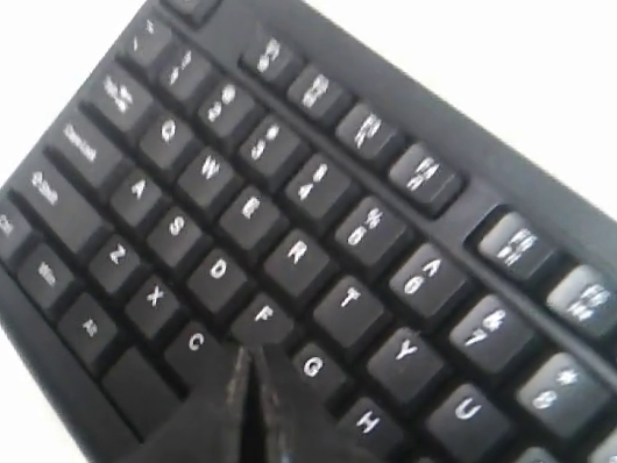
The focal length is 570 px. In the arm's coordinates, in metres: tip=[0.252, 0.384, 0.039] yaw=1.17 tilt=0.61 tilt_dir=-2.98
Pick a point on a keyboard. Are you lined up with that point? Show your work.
Keyboard: at (248, 183)
Going straight down, the gripper lands at: (291, 402)
Gap right in the image ≈ -0.015 m
Gap up in the image ≈ 0.062 m
Image right, in the arm's axes = (cos(yaw), sin(yaw)) = (cos(1.17), sin(1.17)) = (0.390, 0.921)
Image up, in the arm's axes = (-sin(yaw), cos(yaw)) = (-0.921, 0.390)
Move = gap right × image right + gap up × image up = -0.015 × (0.390, 0.921) + 0.062 × (-0.921, 0.390) = (-0.063, 0.010) m
Target = tip + move = (0.252, 0.384) + (-0.063, 0.010) = (0.189, 0.394) m
Distance to move = √((-0.063)² + 0.010²) = 0.064 m
Lined up (within 0.02 m)? 0.064 ≥ 0.02, so no
